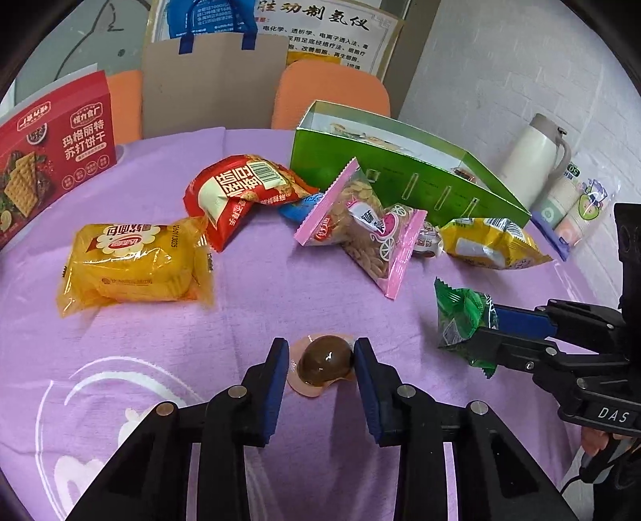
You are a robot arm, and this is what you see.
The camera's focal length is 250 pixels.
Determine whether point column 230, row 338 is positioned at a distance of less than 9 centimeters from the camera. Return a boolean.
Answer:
False
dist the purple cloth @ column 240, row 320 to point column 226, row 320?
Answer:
Approx. 0.8 centimeters.
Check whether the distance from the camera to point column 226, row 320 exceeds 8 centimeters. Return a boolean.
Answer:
True
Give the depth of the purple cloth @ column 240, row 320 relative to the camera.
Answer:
Approx. 13.6 centimeters.
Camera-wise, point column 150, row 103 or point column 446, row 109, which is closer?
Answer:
Point column 150, row 103.
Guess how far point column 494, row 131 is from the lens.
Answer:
Approx. 52.5 centimeters.
